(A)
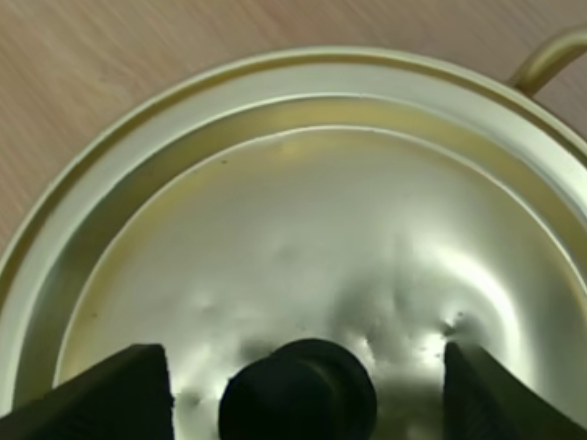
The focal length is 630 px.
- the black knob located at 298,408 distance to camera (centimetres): 12
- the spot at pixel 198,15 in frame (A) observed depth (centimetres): 25
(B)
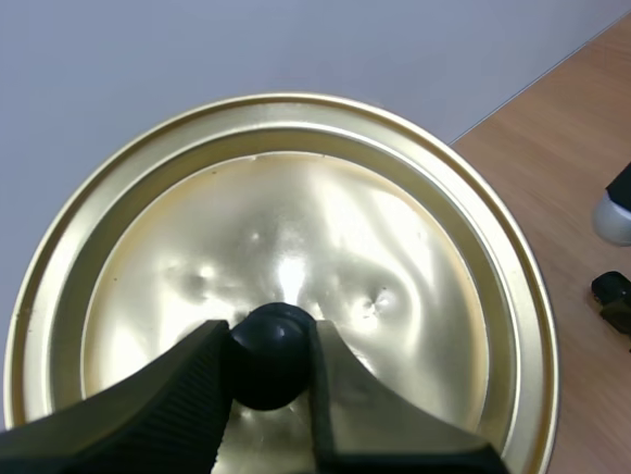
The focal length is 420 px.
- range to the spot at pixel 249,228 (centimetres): 15
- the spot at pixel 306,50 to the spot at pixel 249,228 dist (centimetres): 23
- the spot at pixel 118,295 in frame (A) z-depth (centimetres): 17
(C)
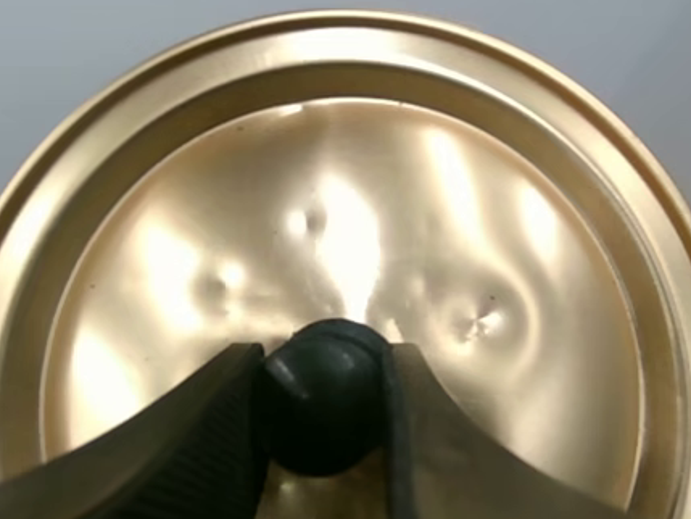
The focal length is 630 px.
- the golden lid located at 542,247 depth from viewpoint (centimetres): 14
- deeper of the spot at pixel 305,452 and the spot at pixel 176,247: spot at pixel 176,247
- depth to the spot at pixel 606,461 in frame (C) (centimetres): 14
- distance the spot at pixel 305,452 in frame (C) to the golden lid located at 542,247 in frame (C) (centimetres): 7
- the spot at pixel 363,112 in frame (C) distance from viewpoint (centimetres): 15
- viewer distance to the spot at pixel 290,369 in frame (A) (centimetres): 12
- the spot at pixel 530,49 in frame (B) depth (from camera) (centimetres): 48
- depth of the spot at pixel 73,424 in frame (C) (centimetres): 15
